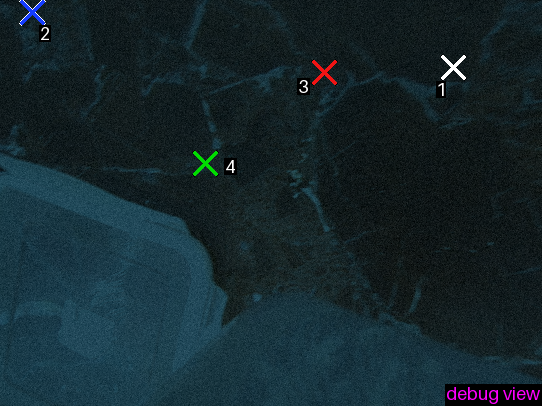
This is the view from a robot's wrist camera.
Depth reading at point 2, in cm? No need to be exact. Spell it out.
twenty-eight centimetres
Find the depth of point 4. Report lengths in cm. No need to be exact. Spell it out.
twenty-four centimetres
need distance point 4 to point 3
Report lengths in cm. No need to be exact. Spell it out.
nine centimetres
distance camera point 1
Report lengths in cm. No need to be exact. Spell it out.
eighteen centimetres
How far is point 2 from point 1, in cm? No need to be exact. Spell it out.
twenty-seven centimetres
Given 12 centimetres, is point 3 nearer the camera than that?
no
